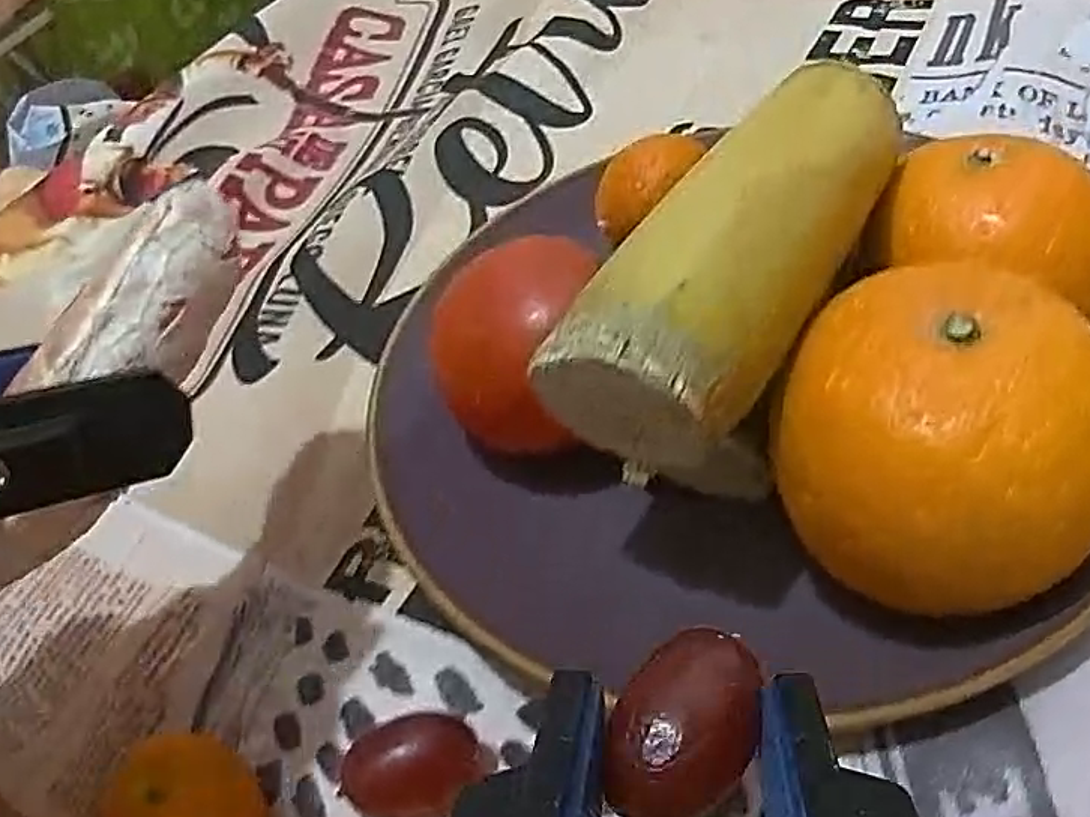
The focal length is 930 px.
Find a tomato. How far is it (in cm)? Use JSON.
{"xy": [511, 295], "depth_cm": 19.1}
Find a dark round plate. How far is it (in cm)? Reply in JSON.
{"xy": [560, 565], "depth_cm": 19.7}
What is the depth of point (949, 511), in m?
0.143
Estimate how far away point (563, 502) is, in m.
0.209
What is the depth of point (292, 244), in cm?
31.4
